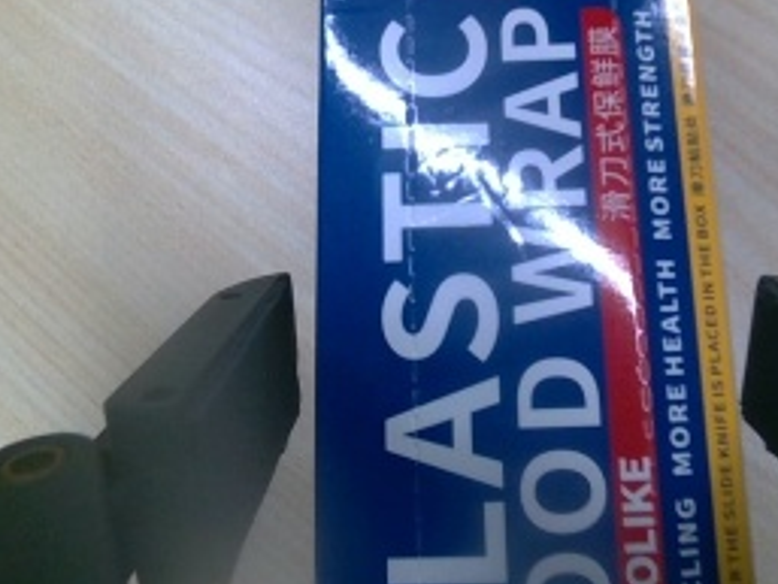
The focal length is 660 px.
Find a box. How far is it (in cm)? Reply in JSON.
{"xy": [531, 509], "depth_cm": 7.5}
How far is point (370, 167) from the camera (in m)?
0.083
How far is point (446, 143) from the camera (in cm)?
8.4
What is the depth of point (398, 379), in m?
0.078
